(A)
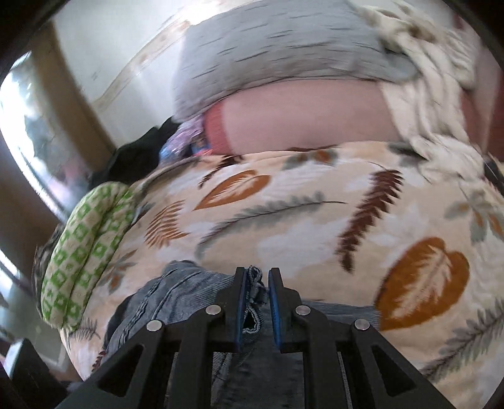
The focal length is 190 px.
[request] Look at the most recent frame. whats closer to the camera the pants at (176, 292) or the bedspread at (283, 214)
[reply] pants
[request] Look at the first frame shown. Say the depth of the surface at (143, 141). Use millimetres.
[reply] 650
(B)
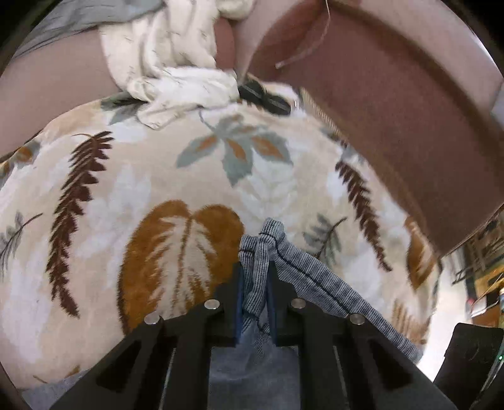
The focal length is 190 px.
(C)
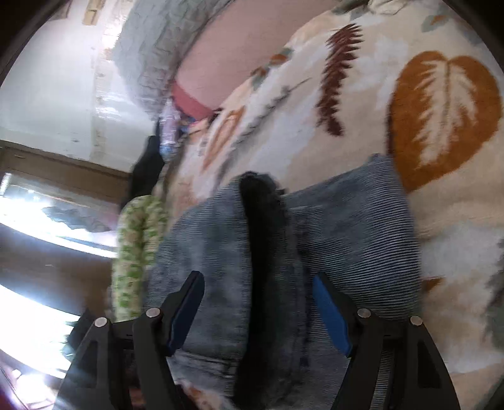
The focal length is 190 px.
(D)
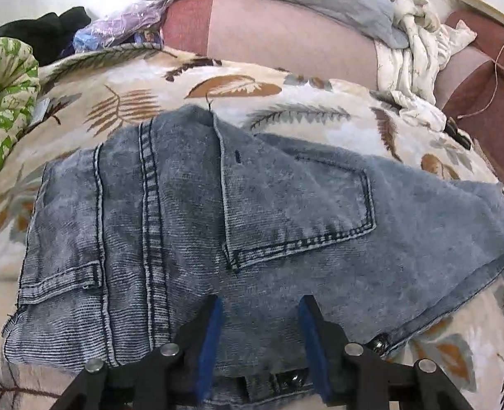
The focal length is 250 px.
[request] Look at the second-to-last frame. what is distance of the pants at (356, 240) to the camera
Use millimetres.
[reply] 105
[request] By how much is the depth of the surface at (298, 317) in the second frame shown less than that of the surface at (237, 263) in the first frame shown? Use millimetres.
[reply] 218
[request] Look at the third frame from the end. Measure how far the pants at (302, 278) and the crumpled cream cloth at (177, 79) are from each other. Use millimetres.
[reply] 299
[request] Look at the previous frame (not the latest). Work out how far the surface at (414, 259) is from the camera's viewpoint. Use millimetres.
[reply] 75
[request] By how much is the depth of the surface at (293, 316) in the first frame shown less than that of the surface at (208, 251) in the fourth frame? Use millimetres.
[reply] 50
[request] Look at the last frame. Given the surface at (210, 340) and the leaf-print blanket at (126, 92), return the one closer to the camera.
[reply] surface at (210, 340)
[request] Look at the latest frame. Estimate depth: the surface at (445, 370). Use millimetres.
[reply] 130
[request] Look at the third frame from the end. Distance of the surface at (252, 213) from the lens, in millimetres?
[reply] 207
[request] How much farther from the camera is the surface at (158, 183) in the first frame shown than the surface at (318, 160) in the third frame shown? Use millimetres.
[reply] 376
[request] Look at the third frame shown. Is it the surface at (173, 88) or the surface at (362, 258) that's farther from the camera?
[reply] surface at (173, 88)
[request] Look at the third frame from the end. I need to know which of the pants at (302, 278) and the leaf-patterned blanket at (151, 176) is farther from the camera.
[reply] leaf-patterned blanket
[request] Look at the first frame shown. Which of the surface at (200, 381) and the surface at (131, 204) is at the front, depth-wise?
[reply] surface at (200, 381)
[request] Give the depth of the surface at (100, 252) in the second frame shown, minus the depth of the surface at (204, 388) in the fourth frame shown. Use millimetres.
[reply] 71
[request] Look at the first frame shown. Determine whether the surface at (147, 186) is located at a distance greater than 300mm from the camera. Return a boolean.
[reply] true
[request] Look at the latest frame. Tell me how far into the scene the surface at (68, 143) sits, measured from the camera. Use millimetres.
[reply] 231
